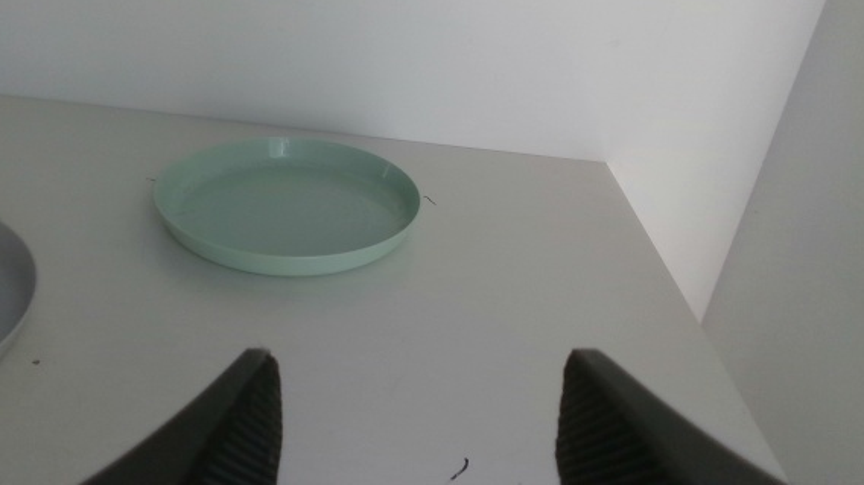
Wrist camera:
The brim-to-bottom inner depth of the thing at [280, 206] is 16 mm.
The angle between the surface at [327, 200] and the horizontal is 1 degree.
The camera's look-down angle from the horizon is 30 degrees.
